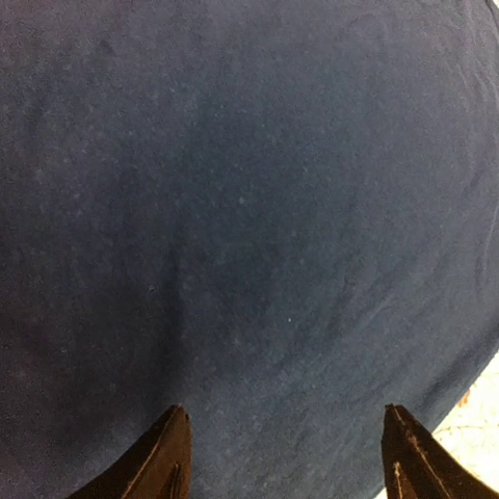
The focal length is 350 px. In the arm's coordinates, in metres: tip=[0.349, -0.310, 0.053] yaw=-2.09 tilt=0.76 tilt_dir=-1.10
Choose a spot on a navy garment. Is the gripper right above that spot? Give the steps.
Navy garment: at (279, 218)
Spot straight below the gripper: (230, 387)
Gap right in the image ≈ 0.022 m
Gap up in the image ≈ 0.074 m
Image right, in the arm's axes = (cos(yaw), sin(yaw)) = (cos(-2.09), sin(-2.09)) = (-0.496, -0.868)
Image up, in the arm's axes = (-sin(yaw), cos(yaw)) = (0.868, -0.496)
Move = gap right * image right + gap up * image up = 0.022 * (-0.496, -0.868) + 0.074 * (0.868, -0.496) = (0.053, -0.056) m
Goal = tip + move = (0.349, -0.310) + (0.053, -0.056) = (0.402, -0.366) m
Distance to move = sqrt(0.053^2 + (-0.056)^2) = 0.077 m
Lined up (within 0.02 m)? 0.077 >= 0.02, so no
